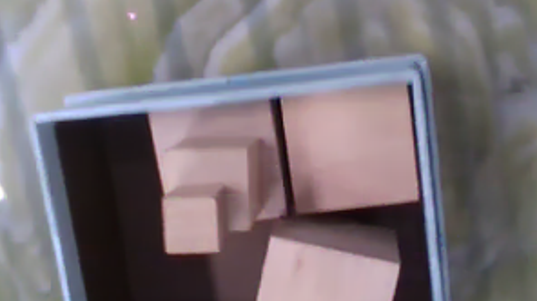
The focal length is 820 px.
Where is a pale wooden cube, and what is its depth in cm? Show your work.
Position in the image: (191, 203)
Endpoints: (194, 187), (194, 252)
Apparent span = 252 − 187 = 65 px
True span ≈ 2.2 cm
Depth = focal length × true span / apparent span = 820 × 2.2 / 65 = 27.8 cm
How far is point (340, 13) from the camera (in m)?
0.365
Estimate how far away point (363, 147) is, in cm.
31.8
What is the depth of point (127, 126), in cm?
37.5
